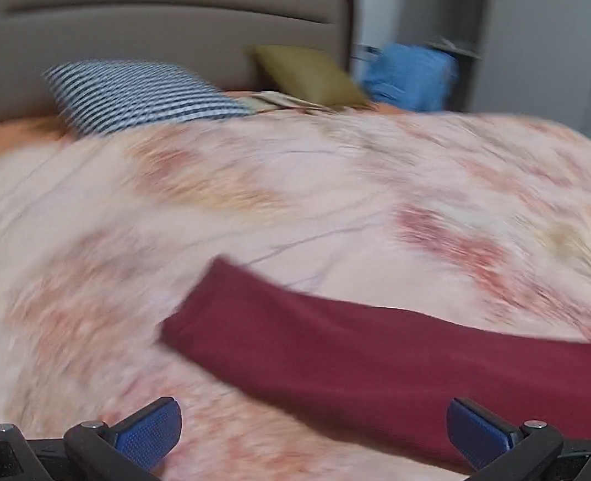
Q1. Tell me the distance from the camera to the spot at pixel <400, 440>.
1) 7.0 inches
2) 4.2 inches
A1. 1) 7.0 inches

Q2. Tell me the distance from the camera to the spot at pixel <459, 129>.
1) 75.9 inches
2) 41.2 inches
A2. 2) 41.2 inches

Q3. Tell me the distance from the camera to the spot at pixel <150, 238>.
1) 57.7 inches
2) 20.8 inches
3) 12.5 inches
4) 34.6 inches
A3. 3) 12.5 inches

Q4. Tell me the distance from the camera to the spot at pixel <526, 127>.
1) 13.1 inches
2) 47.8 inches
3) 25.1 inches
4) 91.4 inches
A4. 2) 47.8 inches

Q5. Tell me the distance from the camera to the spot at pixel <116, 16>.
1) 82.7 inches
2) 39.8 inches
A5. 2) 39.8 inches

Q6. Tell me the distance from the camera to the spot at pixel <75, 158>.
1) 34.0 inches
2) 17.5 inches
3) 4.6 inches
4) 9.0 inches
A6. 2) 17.5 inches

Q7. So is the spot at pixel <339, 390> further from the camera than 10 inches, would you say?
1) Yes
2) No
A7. 2) No

